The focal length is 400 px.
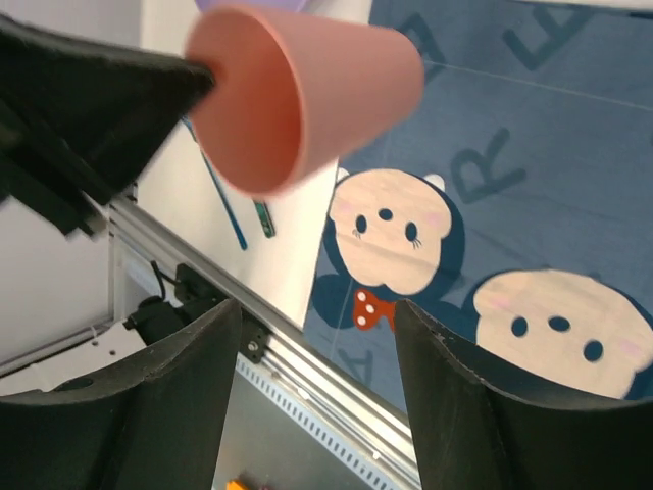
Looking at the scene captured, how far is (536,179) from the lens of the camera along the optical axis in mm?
315

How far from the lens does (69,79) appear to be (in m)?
0.155

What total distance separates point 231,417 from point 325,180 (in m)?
0.472

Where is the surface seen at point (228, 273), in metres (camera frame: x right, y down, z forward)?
(-0.143, 0.036, 0.583)

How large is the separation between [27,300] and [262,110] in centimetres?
68.4

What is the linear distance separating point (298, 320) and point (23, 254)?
1.575 ft

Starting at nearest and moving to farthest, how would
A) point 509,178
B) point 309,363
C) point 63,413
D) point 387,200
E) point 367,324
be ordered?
point 63,413 → point 509,178 → point 387,200 → point 367,324 → point 309,363

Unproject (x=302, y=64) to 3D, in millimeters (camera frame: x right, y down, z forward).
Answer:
(-9, -72, 156)

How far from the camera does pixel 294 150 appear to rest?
229mm

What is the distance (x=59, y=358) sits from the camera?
0.412 meters

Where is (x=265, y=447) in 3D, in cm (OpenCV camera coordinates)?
(-9.9, 32.4, 64.7)

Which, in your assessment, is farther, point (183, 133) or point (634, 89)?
point (183, 133)

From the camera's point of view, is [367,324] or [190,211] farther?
[190,211]

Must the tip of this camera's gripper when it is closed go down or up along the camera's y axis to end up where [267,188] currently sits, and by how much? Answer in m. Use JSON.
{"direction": "up", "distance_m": 0.050}

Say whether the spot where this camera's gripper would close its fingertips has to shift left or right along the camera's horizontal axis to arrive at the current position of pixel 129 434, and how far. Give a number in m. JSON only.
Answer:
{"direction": "left", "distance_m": 0.027}

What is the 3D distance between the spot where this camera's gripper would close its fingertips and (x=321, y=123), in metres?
0.075

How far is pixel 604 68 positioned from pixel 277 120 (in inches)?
9.00

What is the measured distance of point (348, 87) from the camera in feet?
0.583

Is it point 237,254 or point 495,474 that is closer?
point 495,474

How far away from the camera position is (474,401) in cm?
7.1

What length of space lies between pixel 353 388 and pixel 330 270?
15.7 cm

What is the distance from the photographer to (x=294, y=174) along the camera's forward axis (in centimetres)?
17.6

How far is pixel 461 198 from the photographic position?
13.92 inches

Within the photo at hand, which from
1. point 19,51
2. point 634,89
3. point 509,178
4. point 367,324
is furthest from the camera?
point 367,324

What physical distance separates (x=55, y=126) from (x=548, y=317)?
0.363 meters

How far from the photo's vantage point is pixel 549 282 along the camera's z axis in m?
0.329

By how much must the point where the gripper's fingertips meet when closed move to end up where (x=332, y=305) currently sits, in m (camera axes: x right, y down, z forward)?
(0.010, 0.048, 0.330)
